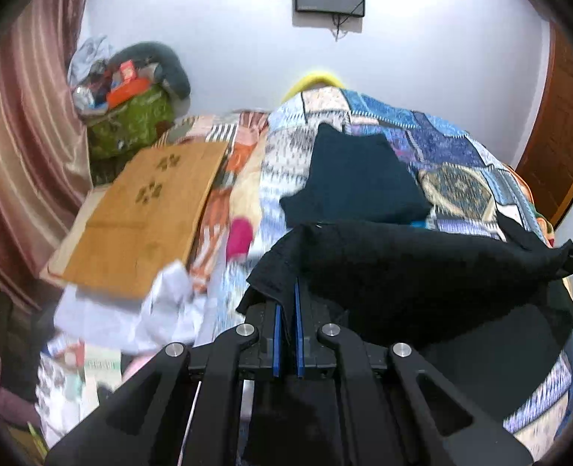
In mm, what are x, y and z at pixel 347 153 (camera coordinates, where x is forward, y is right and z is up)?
(481, 137, 179)

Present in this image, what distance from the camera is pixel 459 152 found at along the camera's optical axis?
0.485 meters

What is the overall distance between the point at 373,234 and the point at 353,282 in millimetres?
30

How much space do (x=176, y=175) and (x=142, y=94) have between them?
35.66 inches

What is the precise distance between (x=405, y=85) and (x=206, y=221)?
1.523 meters

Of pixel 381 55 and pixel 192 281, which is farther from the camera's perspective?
pixel 381 55

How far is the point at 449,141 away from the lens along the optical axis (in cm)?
51.5

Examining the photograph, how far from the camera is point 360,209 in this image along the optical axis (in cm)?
36.9

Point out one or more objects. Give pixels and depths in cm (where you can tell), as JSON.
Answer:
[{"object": "wooden door", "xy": [556, 135]}, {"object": "green bag", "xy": [131, 124], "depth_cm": 93.9}, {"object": "patchwork bedspread", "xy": [455, 151], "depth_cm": 49.0}, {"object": "wooden lap tray", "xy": [138, 214], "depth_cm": 43.2}, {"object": "pink curtain", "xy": [27, 155]}, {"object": "folded dark teal garment", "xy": [355, 177], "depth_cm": 42.5}]

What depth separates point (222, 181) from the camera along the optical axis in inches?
25.25

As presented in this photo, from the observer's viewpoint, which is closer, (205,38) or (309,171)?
(309,171)

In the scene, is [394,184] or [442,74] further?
[442,74]

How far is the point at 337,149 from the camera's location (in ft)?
1.610

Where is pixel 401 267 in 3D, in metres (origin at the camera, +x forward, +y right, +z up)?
(0.119, 0.066, -0.020)

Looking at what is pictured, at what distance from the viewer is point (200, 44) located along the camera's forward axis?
974 millimetres

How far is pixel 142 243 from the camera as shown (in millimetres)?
384

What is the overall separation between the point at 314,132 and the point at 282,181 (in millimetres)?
207

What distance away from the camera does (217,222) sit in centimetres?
46.8
